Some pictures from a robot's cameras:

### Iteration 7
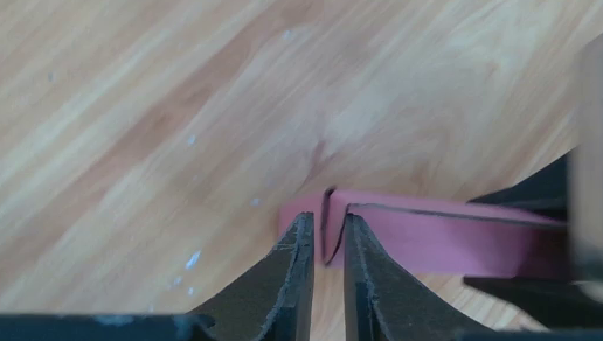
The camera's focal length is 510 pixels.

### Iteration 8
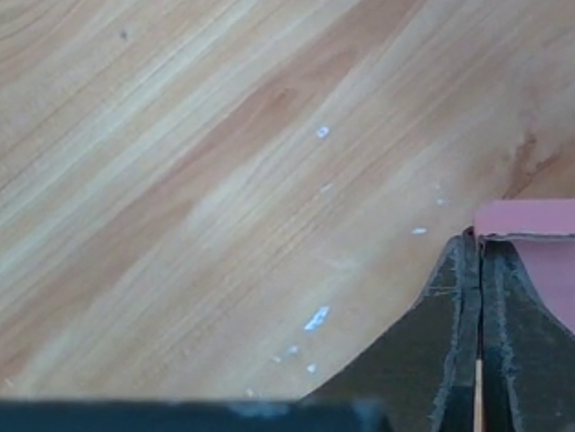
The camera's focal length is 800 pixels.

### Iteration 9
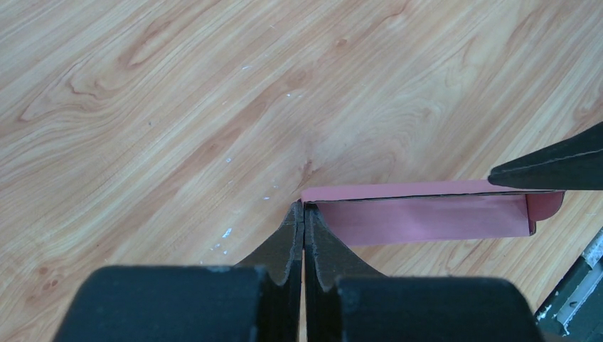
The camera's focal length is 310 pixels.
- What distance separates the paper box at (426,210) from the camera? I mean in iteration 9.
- The camera is 6.2 inches from the paper box at (426,210).
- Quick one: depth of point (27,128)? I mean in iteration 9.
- 8.6 inches, roughly.
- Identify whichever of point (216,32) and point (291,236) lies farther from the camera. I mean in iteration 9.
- Looks like point (216,32).
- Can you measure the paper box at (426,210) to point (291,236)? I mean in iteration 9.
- Close to 3.4 inches.
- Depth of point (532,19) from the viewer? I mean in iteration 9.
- Approximately 10.8 inches.
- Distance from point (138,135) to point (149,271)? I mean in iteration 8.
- Straight line: 1.5 inches.
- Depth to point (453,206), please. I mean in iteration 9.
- Maybe 6.2 inches.
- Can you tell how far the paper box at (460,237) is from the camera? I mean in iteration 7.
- 6.6 inches, roughly.
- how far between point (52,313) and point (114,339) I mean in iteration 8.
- Roughly 0.7 inches in a straight line.
